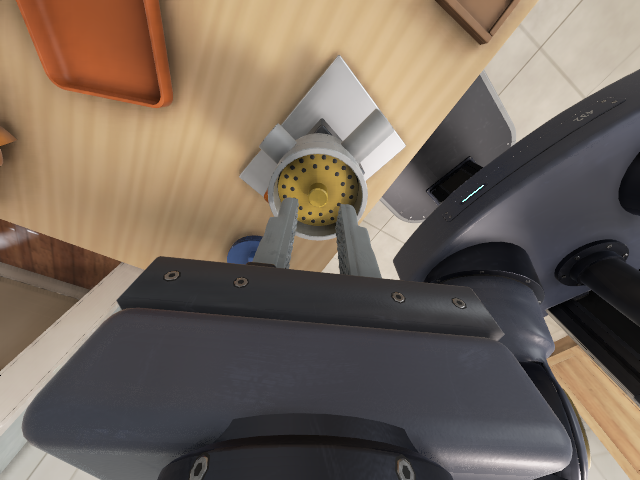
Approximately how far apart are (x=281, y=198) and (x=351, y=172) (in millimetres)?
61

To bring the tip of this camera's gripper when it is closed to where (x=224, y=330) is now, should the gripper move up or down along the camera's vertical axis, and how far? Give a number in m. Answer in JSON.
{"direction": "down", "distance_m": 0.041}

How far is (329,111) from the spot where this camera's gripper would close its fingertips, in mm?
128

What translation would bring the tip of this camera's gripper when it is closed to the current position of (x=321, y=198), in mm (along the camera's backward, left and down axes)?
(-13, -3, -13)

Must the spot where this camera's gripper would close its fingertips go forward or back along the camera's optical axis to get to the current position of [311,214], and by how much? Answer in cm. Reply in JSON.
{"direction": "forward", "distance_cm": 3.5}

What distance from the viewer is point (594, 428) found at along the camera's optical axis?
4.956 feet

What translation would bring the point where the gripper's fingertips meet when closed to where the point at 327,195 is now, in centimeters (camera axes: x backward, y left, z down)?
(-1.2, -0.7, -1.5)

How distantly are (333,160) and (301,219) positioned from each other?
0.058 meters

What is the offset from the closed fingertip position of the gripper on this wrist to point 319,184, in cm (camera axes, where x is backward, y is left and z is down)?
(-1.5, -0.1, -2.5)

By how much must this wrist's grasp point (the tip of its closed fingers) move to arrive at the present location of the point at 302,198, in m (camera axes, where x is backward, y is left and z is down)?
(-0.027, 0.013, -0.016)

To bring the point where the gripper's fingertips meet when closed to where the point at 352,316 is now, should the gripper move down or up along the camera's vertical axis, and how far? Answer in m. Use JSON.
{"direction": "down", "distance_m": 0.041}

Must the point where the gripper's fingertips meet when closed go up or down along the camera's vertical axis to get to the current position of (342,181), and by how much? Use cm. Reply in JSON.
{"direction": "up", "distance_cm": 2.8}

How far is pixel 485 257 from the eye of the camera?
31.4cm

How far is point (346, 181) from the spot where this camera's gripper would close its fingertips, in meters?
0.040

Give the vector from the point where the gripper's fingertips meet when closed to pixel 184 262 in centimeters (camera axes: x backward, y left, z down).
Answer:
(8.8, 4.3, 2.6)

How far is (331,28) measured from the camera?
19.7 cm

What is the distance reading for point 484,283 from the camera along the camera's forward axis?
301 millimetres

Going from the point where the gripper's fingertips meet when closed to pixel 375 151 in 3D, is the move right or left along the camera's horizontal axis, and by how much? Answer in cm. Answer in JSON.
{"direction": "right", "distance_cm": 6.3}

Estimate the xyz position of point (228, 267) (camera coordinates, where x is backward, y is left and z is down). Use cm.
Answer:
(-7.5, 3.0, 0.9)

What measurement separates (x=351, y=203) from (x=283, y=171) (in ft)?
0.202
